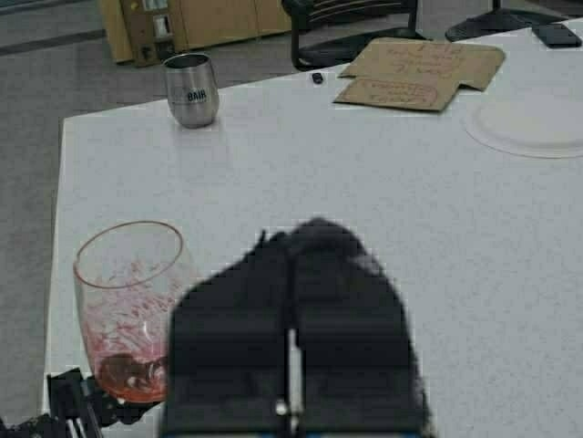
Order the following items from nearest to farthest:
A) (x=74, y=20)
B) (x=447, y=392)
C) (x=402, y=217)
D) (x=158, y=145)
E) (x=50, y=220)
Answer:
(x=447, y=392), (x=402, y=217), (x=158, y=145), (x=50, y=220), (x=74, y=20)

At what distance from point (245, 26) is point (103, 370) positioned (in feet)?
12.898

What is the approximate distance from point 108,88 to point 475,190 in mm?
3304

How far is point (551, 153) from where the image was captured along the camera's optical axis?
2.494 ft

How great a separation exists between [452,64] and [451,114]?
0.185m

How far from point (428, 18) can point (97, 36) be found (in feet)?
8.478

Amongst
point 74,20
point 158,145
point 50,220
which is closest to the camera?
point 158,145

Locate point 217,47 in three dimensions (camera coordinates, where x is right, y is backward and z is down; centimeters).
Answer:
(-68.1, -406.0, -110.6)

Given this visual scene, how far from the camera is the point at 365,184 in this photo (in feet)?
2.403

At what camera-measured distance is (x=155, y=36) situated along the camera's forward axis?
3.755 m

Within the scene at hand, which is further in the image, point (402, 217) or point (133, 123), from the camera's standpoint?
point (133, 123)

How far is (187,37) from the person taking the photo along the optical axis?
3.850 metres

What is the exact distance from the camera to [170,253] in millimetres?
340

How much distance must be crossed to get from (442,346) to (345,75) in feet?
2.110

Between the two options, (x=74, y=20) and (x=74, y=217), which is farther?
(x=74, y=20)

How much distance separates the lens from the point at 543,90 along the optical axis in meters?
0.929

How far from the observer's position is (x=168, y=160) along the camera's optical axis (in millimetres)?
831

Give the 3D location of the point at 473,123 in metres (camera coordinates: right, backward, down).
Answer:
(0.232, -0.851, -0.121)

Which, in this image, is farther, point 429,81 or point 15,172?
point 15,172

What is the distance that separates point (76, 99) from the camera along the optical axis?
3484mm

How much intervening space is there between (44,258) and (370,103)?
5.495 feet

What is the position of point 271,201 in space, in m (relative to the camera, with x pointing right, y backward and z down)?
(-0.053, -0.719, -0.006)

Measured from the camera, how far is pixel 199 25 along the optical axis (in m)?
3.874
